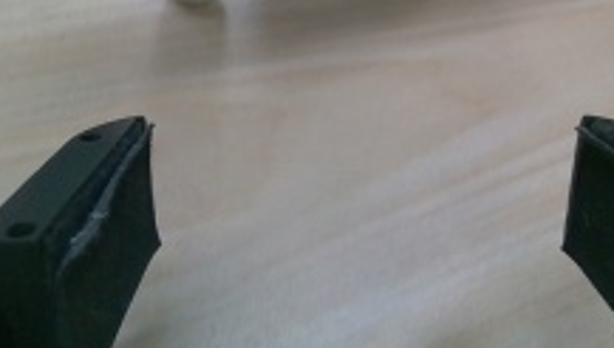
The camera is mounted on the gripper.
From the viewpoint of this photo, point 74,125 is 0.139 m away.
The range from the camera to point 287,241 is 0.131 m.
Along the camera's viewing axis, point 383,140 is 0.148 m out.
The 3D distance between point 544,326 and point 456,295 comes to 0.019 m.
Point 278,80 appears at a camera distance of 0.153 m.
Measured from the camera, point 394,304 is 0.128 m away.
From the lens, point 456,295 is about 0.131 m away.
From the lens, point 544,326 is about 0.130 m away.
